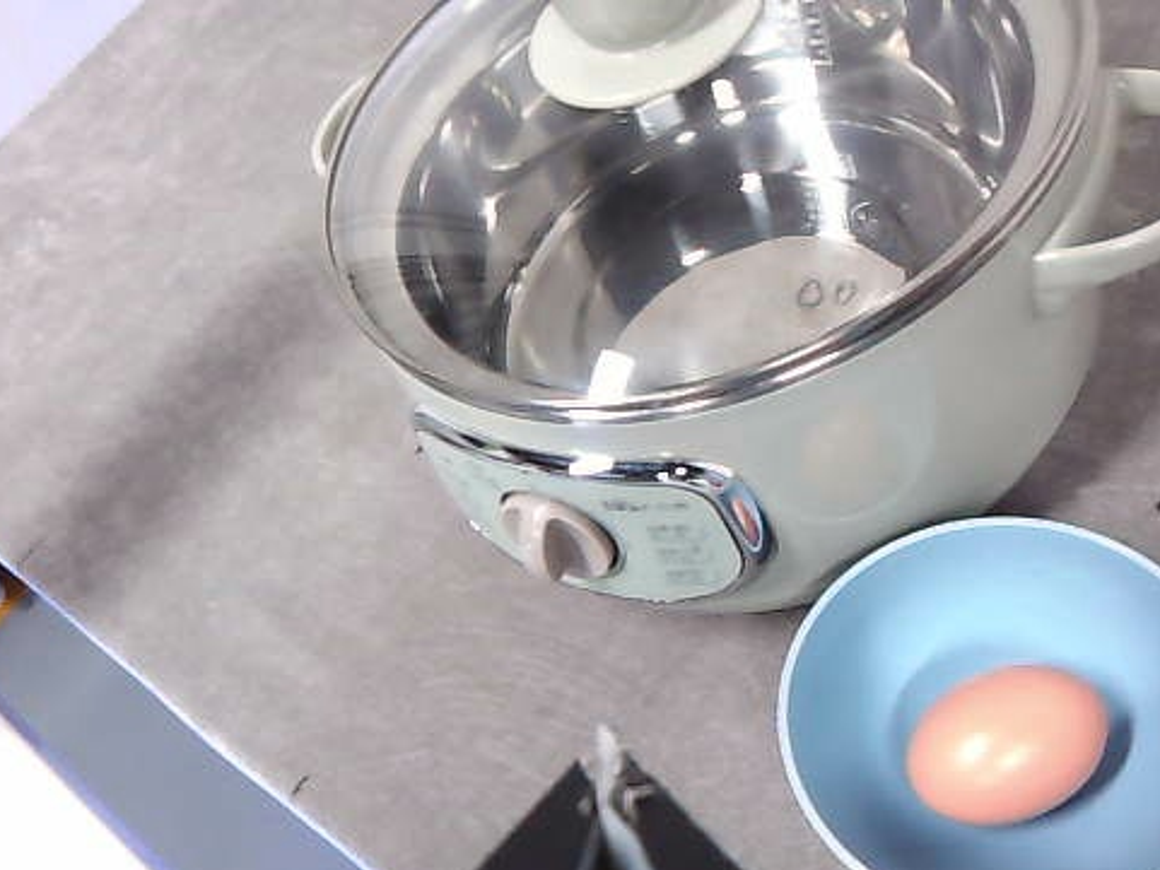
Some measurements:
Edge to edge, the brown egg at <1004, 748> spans 43 mm.
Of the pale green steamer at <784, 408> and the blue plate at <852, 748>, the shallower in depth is the pale green steamer.
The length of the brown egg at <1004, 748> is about 61 mm.
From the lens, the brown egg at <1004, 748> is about 312 mm away.
